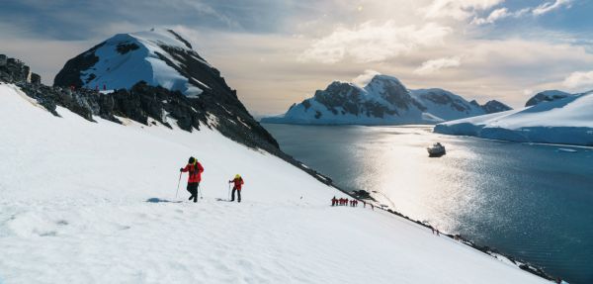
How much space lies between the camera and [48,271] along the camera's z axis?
752cm

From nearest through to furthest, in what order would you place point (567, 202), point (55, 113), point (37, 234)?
point (37, 234), point (55, 113), point (567, 202)

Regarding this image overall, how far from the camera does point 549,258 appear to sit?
40625 millimetres

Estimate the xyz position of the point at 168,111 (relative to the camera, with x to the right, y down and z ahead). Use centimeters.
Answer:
(-2250, -539, 6050)

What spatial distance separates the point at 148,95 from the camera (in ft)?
208

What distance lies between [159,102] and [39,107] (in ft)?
111

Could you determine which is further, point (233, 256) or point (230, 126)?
point (230, 126)

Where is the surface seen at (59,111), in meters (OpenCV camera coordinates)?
(-20.01, -2.59, 29.09)

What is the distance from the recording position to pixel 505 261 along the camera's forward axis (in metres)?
35.3

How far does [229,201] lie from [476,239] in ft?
128

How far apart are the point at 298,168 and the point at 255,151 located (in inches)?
352

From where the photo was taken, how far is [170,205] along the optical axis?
15359 millimetres

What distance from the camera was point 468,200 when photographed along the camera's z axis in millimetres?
65125

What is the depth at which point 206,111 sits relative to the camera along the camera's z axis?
75.2 meters

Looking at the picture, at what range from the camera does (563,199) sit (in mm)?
64688

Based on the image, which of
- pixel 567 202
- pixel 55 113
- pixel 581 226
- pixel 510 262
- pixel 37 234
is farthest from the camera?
pixel 567 202

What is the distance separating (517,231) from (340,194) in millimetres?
25551

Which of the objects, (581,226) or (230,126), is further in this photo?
(230,126)

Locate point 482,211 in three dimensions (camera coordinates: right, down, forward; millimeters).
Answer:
(31663, 11758, 58500)

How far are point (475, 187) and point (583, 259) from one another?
120 feet

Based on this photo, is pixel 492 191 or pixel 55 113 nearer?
pixel 55 113

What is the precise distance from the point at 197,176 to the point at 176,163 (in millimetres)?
13630

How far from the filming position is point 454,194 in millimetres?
70188
